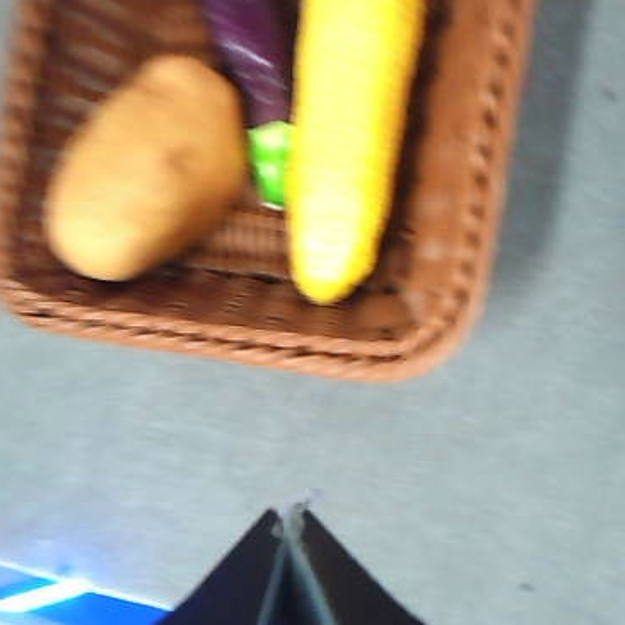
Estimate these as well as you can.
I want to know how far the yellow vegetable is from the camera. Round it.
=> Approximately 29 centimeters
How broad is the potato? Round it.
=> Approximately 6 centimeters
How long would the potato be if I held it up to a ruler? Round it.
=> Approximately 9 centimeters
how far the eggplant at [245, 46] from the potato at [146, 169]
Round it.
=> Approximately 6 centimeters
